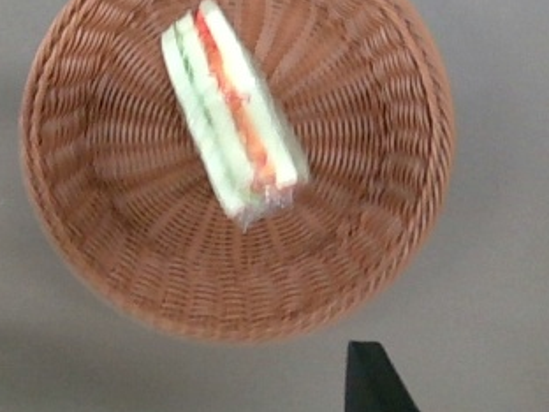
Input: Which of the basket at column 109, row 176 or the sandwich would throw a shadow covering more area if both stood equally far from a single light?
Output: the basket
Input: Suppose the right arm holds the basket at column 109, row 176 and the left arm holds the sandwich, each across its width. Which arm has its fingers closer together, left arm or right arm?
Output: left arm
